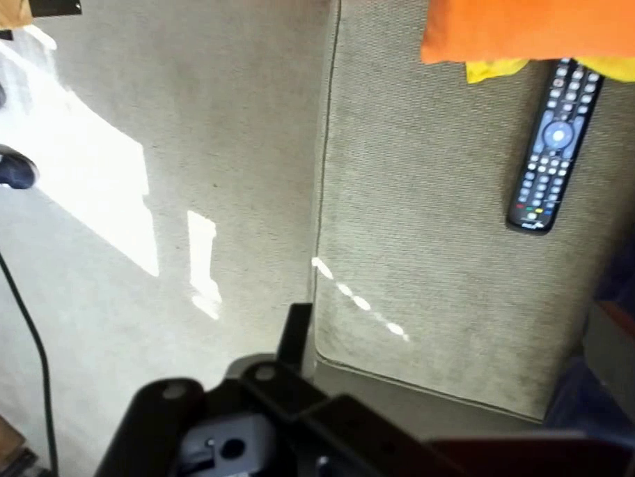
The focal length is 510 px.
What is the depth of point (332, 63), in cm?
54.7
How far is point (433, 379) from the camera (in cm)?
72.3
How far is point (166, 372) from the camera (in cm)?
172.9
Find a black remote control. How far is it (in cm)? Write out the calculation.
Location: (575, 82)
Opposite edges: (531, 140), (577, 156)
Apparent span = √((577 - 531)² + (156 - 140)²) = 49 px
Actual span ≈ 4.6 cm
Depth = focal length × actual span / apparent span = 510 × 4.6 / 49 = 47.9 cm
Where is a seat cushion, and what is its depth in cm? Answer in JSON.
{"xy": [452, 300], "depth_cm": 64.3}
